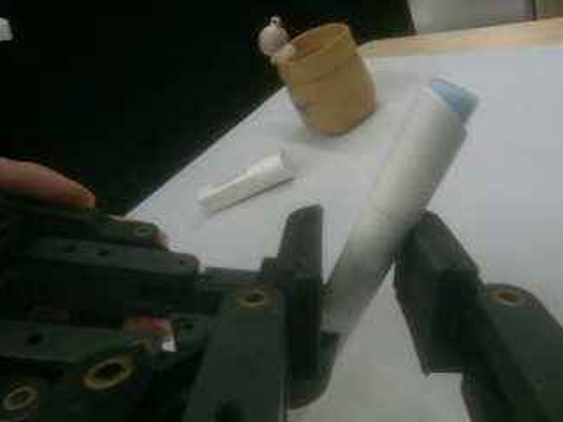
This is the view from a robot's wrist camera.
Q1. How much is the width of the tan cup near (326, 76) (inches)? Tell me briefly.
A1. It measures about 2.8 inches.

